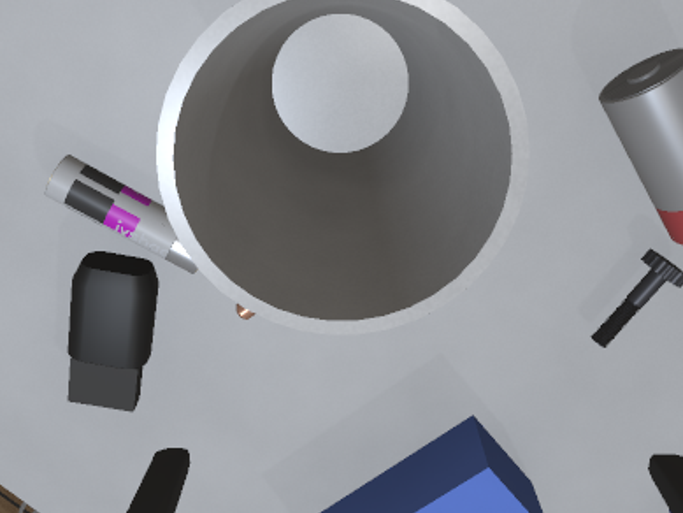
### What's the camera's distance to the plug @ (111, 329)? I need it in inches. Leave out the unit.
9.0

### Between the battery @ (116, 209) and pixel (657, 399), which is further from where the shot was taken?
pixel (657, 399)

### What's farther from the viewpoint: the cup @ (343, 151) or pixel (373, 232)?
cup @ (343, 151)

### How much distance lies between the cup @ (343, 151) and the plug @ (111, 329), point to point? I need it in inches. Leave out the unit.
3.6

